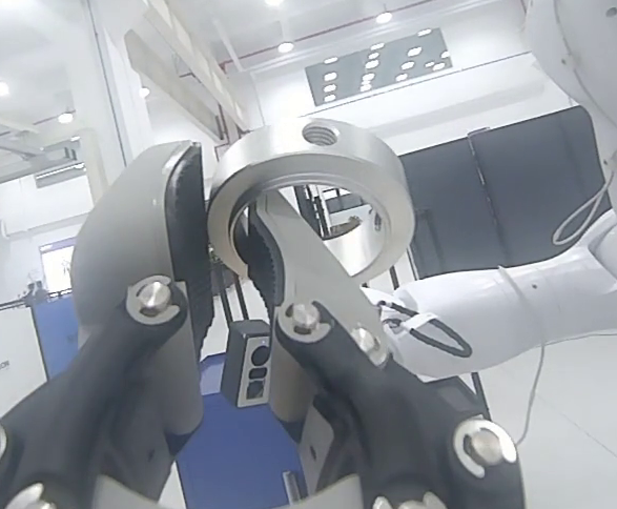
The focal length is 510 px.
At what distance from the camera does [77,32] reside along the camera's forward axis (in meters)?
3.22

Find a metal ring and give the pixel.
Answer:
[305,195]

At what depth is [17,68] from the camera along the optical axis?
4133 millimetres

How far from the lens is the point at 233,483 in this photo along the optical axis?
4.180 feet

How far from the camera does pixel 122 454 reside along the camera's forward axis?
3.12 inches

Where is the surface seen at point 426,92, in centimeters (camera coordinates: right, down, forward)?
(150.3, -206.7, 647.2)

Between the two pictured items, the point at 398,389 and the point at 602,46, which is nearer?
the point at 398,389

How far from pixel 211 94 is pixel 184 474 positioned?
211.23 inches

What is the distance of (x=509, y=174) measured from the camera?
4.79m

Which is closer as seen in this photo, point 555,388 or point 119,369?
point 119,369

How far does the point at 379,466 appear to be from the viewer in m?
0.07

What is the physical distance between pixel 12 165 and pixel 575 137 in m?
5.63

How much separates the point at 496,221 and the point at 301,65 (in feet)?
10.62

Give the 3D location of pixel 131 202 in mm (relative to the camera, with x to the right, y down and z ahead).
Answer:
(-37, -11, 102)

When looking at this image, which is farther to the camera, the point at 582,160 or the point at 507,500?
the point at 582,160

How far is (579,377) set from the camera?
2924 mm

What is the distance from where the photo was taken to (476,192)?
15.880 feet

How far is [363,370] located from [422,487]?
1.9 cm
